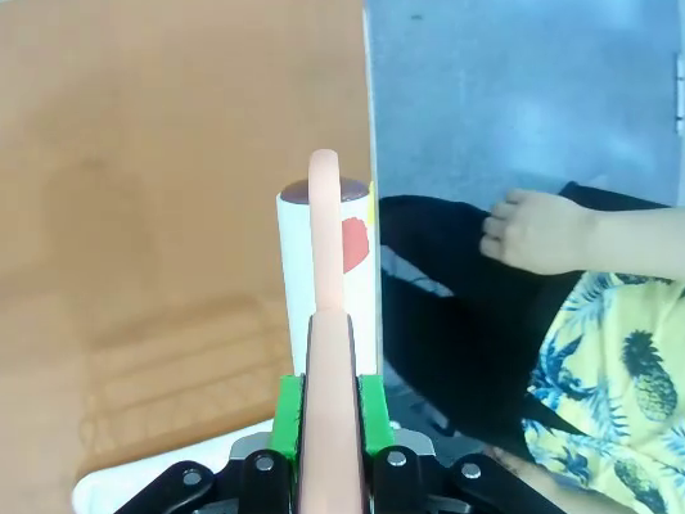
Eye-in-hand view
Estimate the distance between the camera and the surface at (59, 384). A rough figure will do.
31 cm

So is the surface at (635, 180) further from the camera than 100 cm, would you say? Write 1 for yes and 0 for no.
1

Which is farther out, the surface at (185, 185) or the surface at (530, 4)?
the surface at (530, 4)

distance camera the surface at (238, 102)
A rough figure will do.
32 cm

How far away from the viewer does the surface at (325, 488) sit? A rough figure will do.
10 cm

How long would a straight line from the surface at (59, 384) to the surface at (238, 102) be? A rough figure will do.
26 cm

Looking at this photo, what's the depth of the surface at (549, 107)? A rough figure will do.
161 cm

Not the pixel distance, the real one: how far is the surface at (635, 180) from the surface at (530, 4)? A rough figure will do.
114 cm

